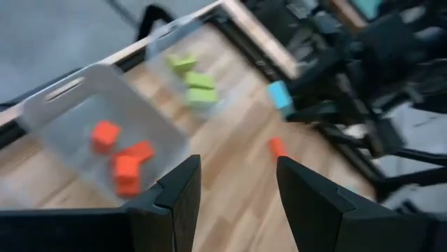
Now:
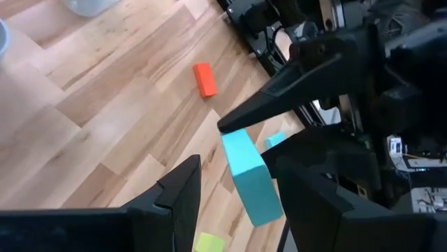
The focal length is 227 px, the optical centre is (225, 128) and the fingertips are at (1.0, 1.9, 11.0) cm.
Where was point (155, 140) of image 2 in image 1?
[251, 197]
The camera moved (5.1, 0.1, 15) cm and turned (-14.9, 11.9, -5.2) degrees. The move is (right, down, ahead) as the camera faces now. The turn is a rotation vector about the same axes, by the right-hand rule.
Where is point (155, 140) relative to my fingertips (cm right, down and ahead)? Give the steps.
In image 1: (251, 197)
Lens distortion: small
Corrected for the turn = (251, 197) rotated by (14.9, -11.9, 5.2) degrees = (200, 136)
Parallax in x = 200 - 155 = 45 px
Pixels from centre = 200 - 225 = -25 px
Depth = (focal length * move right - pixels from centre * move ahead) / parallax = (227 * 5.1 - (-25) * 15) / 45 = (1157.7 - (-375)) / 45 = 1532.7 / 45 = 34.1 cm
Right of the camera = (x - centre x) * depth / focal length = (155 - 225) * 34.1 / 227 = -10.5 cm
Down from the camera = (y - centre y) * depth / focal length = (140 - 128) * 34.1 / 227 = 1.8 cm
Offset = (right, down, depth) - fingertips = (-10.5, 1.8, 34.1) - (1.0, 1.9, 11.0) = (-11.5, -0.1, 23.1) cm
Between the fingers? no
